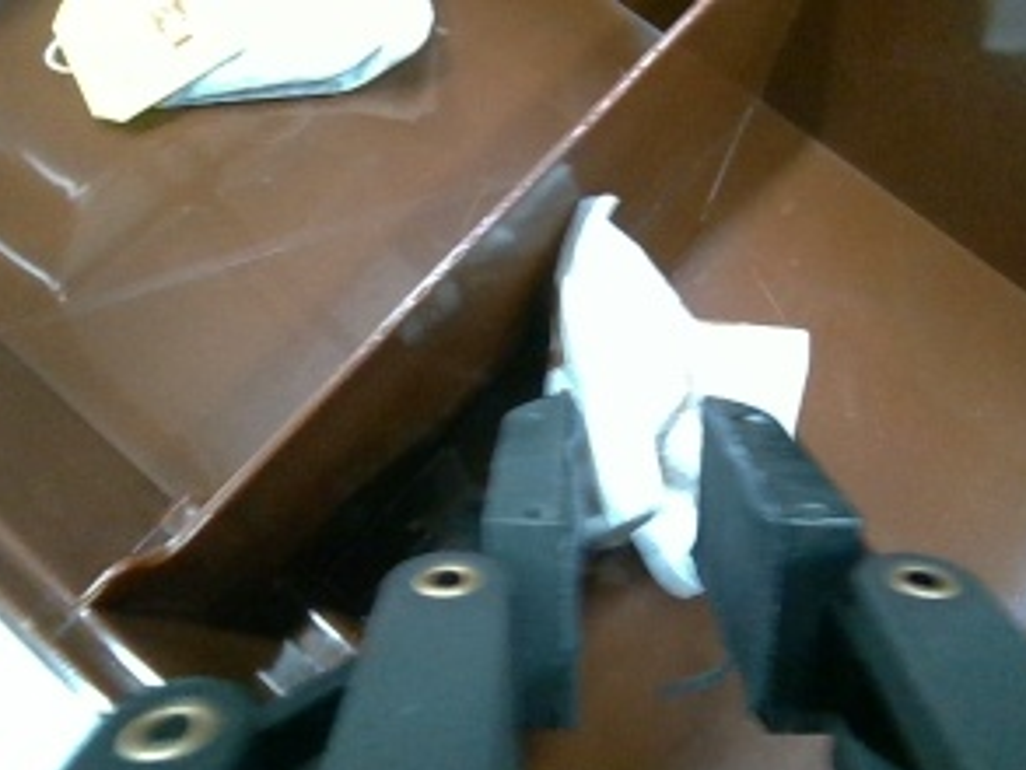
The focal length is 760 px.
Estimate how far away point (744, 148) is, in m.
0.14
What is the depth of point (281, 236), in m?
0.13
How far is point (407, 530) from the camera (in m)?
0.11
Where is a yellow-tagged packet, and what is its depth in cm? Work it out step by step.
Location: (239, 43)
Edge pixels: (64, 61), (400, 61)
Apparent size = 400 - 64 = 336 px
True size ≈ 5.8 cm
Depth = focal length × true size / apparent size = 760 × 5.8 / 336 = 13.1 cm
